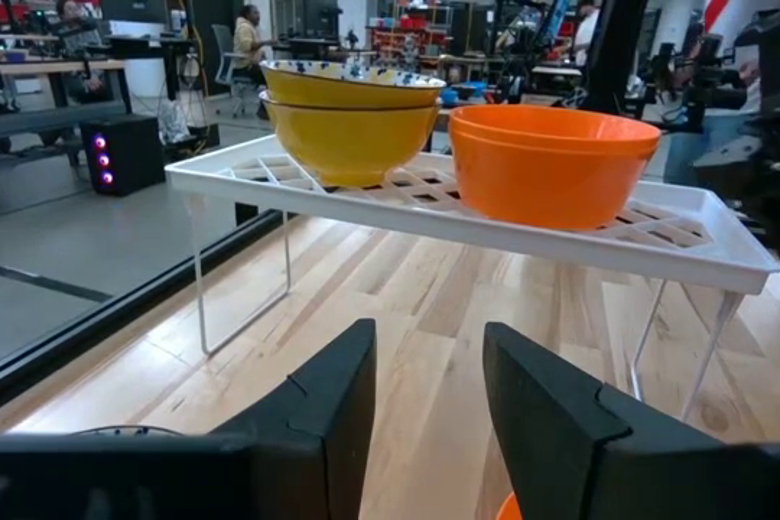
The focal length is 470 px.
Q1. Which way must you shift to be aligned with the plain orange bowl at 532,187: left or right? Tell me briefly.
A1. For the plain orange bowl at 532,187, it's right.

Q2. Which way must you shift to be aligned with the white rack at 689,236: left or right? Tell me briefly.
A2. For the white rack, it's right.

Q3. Which way must you shift to be aligned with the patterned bowl at 308,84: left or right? Tell me briefly.
A3. For the patterned bowl at 308,84, it's left.

Q4. Tell me the distance between the camera and the white rack. Report lengths in inches. Tell me briefly.
A4. Depth: 10.5 inches.

Q5. How far back from the lens is the plain orange bowl at 532,187 in inches? Tell me briefly.
A5. 9.6 inches, roughly.

Q6. the depth at the patterned bowl at 308,84 in inches? Tell me briefly.
A6. 10.5 inches from the camera.

Q7. The plain orange bowl at 532,187 relative to the end effector axis, up/down, as seen from the wrist camera in inches? Tell me briefly.
A7. Go 0.4 inches up.

